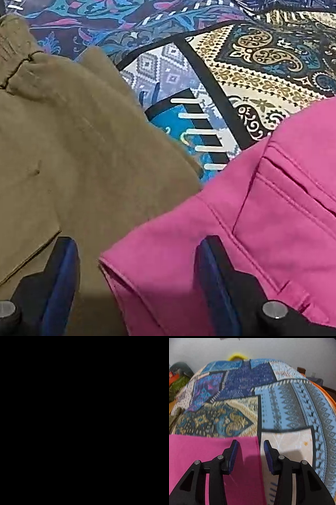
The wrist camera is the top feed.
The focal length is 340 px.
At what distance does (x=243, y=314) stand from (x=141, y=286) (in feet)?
0.148

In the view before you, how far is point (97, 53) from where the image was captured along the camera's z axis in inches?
7.72

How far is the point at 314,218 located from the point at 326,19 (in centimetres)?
24.3

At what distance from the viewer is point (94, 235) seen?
13.5cm

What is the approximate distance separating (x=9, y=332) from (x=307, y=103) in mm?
152

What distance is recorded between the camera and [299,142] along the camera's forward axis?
12.2 cm

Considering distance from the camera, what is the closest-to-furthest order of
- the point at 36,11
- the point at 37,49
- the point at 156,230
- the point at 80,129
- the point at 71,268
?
1. the point at 71,268
2. the point at 156,230
3. the point at 80,129
4. the point at 37,49
5. the point at 36,11

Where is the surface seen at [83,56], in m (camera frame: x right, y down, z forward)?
(-0.052, -0.069, 0.195)

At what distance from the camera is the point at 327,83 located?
16.3 cm

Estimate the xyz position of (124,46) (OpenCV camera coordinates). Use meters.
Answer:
(-0.026, -0.076, 0.199)

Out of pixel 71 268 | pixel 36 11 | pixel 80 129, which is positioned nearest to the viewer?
pixel 71 268

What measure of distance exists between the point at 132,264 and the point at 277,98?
0.102 metres

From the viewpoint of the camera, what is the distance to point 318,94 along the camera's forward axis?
0.512 feet

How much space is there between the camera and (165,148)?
13.5cm

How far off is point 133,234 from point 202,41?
121 mm

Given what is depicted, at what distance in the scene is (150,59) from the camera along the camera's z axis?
0.185m

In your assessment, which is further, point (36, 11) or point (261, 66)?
point (36, 11)

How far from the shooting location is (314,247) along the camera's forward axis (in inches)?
4.25

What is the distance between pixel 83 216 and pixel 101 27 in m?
0.165

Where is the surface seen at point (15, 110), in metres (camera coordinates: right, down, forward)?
(-0.087, -0.033, 0.178)

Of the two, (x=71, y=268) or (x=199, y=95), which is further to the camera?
(x=199, y=95)

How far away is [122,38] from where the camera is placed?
0.204 meters

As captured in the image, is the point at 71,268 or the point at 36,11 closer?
the point at 71,268
